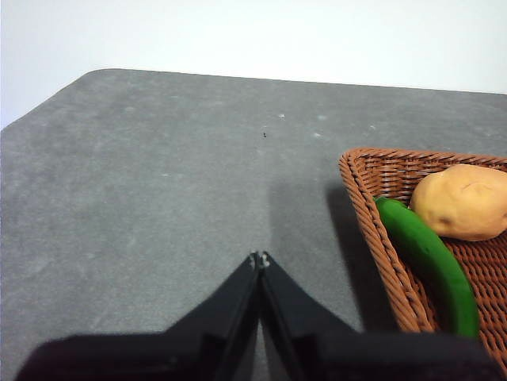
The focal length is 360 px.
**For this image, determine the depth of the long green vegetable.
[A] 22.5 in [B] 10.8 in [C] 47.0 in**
B

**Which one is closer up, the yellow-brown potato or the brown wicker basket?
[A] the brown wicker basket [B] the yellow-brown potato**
B

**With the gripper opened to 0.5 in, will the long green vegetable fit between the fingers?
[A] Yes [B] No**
B

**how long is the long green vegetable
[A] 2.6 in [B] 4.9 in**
B

